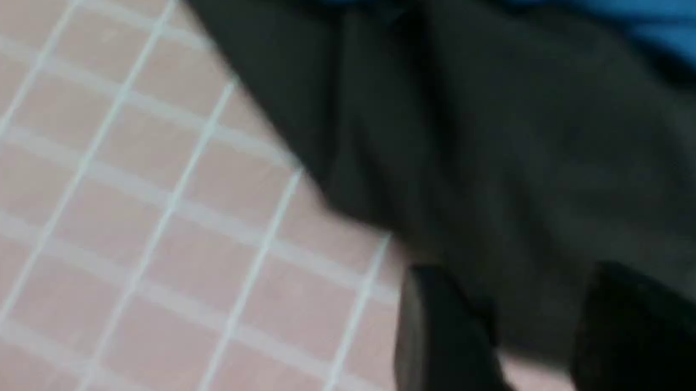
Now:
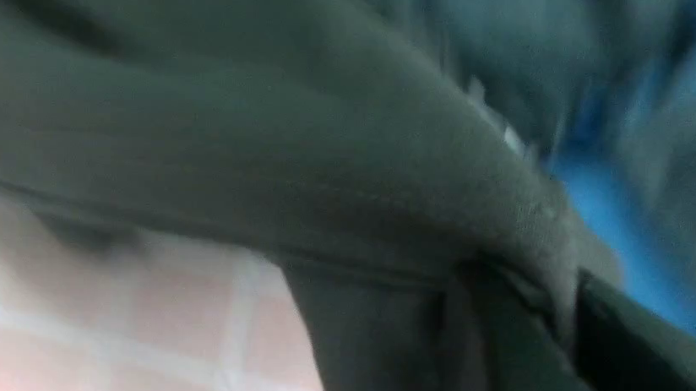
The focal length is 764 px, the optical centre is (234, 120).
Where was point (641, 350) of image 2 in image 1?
on the gripper
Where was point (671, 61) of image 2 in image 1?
out of view
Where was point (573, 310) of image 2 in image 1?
on the gripper
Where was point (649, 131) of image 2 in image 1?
out of view
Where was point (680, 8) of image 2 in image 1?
out of view
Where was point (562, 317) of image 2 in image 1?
on the gripper
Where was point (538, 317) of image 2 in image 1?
on the gripper
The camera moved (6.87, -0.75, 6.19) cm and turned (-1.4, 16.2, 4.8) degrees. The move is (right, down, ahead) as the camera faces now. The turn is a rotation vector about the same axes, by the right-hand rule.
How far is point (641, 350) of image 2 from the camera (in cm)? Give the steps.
In image 1: it moves with the camera, so can't triangulate
Depth by eye ≈ 8.6 cm
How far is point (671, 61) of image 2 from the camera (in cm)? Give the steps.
In image 1: out of view, so can't triangulate
Depth by eye ≈ 30.4 cm
